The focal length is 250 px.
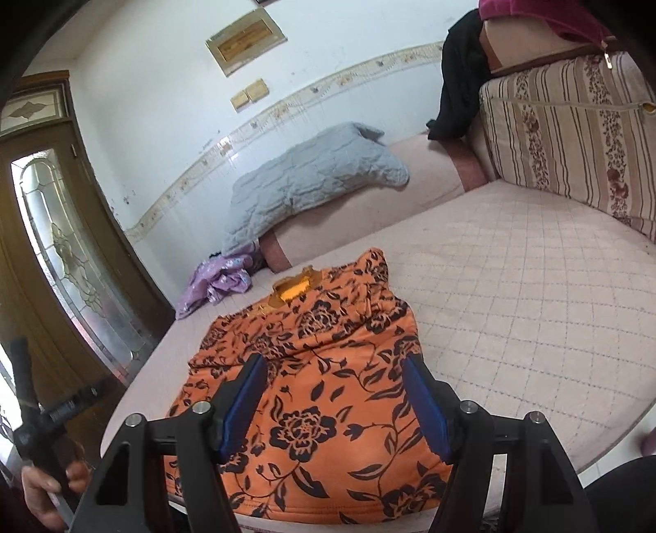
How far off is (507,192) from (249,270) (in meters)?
0.899

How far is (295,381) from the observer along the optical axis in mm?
329

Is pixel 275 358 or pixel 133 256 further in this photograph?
pixel 133 256

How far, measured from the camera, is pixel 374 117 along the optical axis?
2.731 feet

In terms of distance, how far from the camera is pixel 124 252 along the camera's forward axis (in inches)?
41.97

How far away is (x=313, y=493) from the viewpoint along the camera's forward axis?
0.588 feet

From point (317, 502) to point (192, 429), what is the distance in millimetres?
190

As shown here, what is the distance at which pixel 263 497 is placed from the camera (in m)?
0.187

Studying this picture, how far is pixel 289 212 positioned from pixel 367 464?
70.4 centimetres

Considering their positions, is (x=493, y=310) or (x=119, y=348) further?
(x=119, y=348)

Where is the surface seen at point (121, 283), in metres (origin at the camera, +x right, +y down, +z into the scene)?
(-1.148, -0.027, 1.016)

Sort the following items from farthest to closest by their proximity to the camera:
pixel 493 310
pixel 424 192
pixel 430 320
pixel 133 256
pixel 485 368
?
pixel 133 256
pixel 424 192
pixel 430 320
pixel 493 310
pixel 485 368

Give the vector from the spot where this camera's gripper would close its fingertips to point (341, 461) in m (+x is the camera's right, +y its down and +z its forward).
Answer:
(0.008, 0.128, 0.071)

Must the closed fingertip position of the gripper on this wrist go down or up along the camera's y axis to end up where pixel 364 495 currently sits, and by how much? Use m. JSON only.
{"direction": "down", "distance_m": 0.143}

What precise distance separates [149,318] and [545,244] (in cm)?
163.7

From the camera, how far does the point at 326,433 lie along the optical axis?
0.773 feet

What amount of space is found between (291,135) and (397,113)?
1.464 ft

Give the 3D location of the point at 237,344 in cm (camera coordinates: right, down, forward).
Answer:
(-19.9, 11.5, 49.1)

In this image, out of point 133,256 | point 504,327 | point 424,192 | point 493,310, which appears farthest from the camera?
point 133,256

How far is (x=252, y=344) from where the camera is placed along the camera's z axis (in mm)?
461

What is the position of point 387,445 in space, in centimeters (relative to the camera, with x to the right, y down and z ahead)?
(5.0, 14.4, 19.6)

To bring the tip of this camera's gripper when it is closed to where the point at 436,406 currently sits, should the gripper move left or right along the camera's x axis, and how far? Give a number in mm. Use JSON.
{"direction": "right", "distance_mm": 34}

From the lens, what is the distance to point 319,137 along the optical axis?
0.809m

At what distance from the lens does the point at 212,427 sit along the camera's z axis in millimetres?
66

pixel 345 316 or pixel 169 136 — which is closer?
pixel 345 316

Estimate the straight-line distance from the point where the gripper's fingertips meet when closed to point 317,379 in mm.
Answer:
206

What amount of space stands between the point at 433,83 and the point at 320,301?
1004mm
